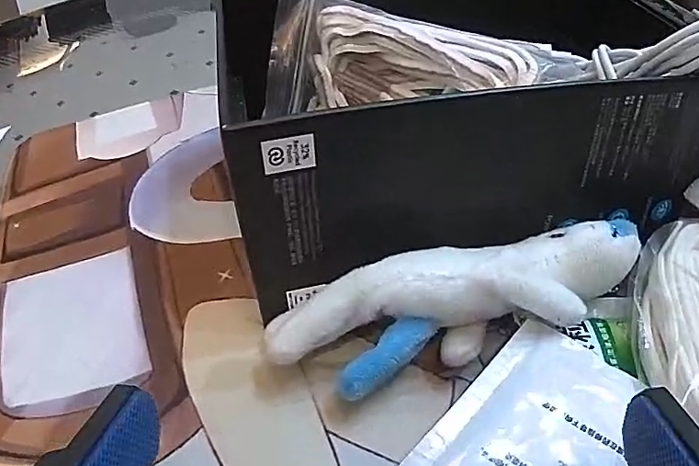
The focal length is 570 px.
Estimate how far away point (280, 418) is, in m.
0.152
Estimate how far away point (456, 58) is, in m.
0.184
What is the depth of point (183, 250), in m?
0.201
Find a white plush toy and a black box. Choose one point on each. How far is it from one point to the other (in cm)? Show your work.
White plush toy: at (455, 289), depth ~ 15.2 cm
Black box: at (332, 190), depth ~ 14.4 cm
Difference in the image plane ~ 4.2 cm
Depth difference = 15.2 - 14.4 = 0.8 cm
Straight-line distance = sqrt(difference in the image plane**2 + depth difference**2) = sqrt(4.2**2 + 0.8**2) = 4.3 cm
